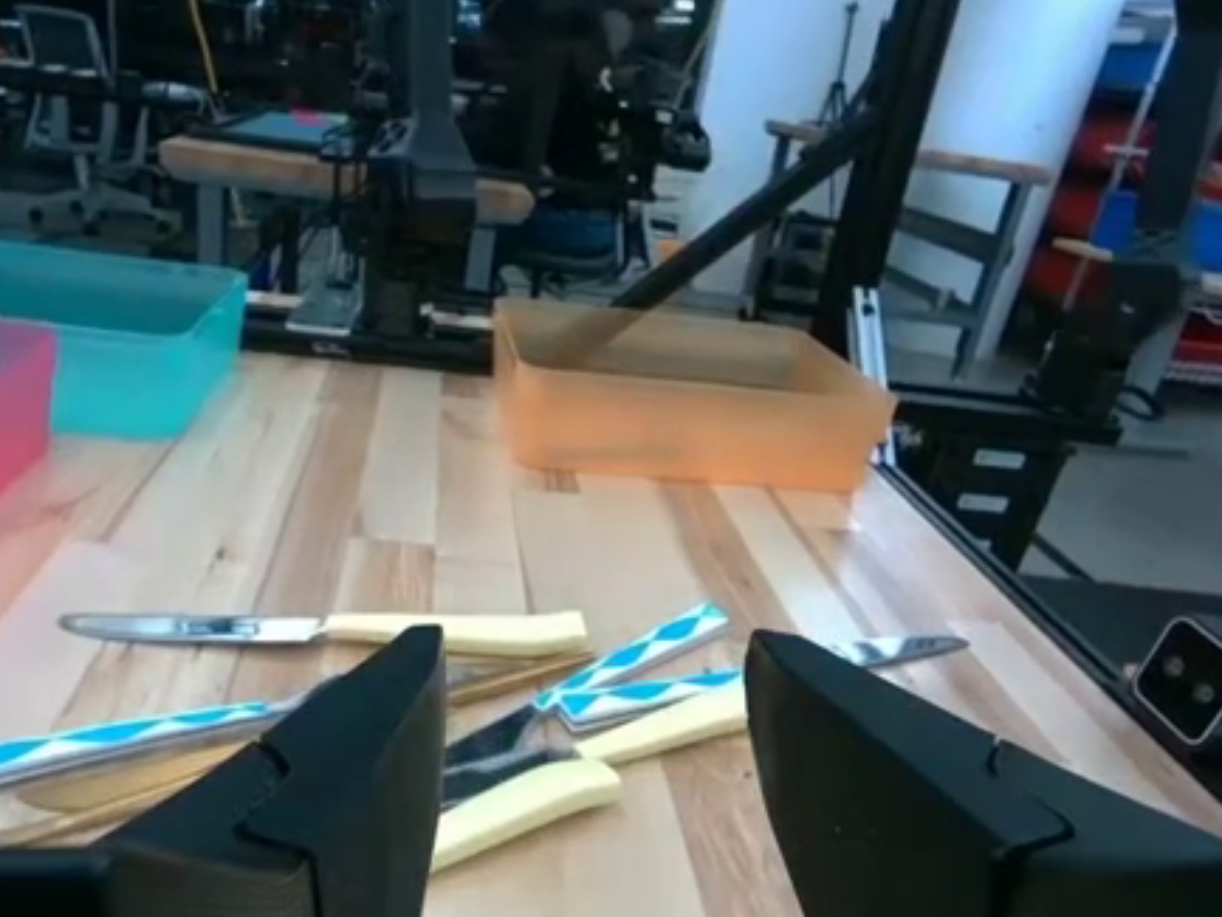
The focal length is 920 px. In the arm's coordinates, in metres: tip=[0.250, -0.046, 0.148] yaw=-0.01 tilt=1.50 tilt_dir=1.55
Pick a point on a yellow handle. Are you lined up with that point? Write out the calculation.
Yellow handle: pixel (481, 636)
Going straight down, the gripper lands: below the picture
Gap right in the picture ≈ -0.001 m
Gap up in the picture ≈ 0.234 m
Picture right, in the arm's axes = (cos(yaw), sin(yaw)) = (cos(-0.01), sin(-0.01)) = (1.000, -0.010)
Picture up, in the arm's axes = (-sin(yaw), cos(yaw)) = (0.010, 1.000)
Move = gap right · picture right + gap up · picture up = -0.001 · (1.000, -0.010) + 0.234 · (0.010, 1.000) = (0.001, 0.234) m
Goal = tip + move = (0.250, -0.046) + (0.001, 0.234) = (0.251, 0.188) m
Length of the move = √(0.001² + 0.234²) = 0.234 m
Lined up (within 0.02 m)? 0.234 ≥ 0.02, so no
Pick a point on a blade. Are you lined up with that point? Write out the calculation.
Blade: pixel (159, 627)
Going straight down, the gripper lands: below the picture
Gap right in the picture ≈ -0.131 m
Gap up in the picture ≈ 0.224 m
Picture right, in the arm's axes = (cos(yaw), sin(yaw)) = (cos(-0.01), sin(-0.01)) = (1.000, -0.010)
Picture up, in the arm's axes = (-sin(yaw), cos(yaw)) = (0.010, 1.000)
Move = gap right · picture right + gap up · picture up = -0.131 · (1.000, -0.010) + 0.224 · (0.010, 1.000) = (-0.129, 0.225) m
Goal = tip + move = (0.250, -0.046) + (-0.129, 0.225) = (0.121, 0.179) m
Length of the move = √((-0.129)² + 0.225²) = 0.259 m
Lined up (within 0.02 m)? 0.259 ≥ 0.02, so no
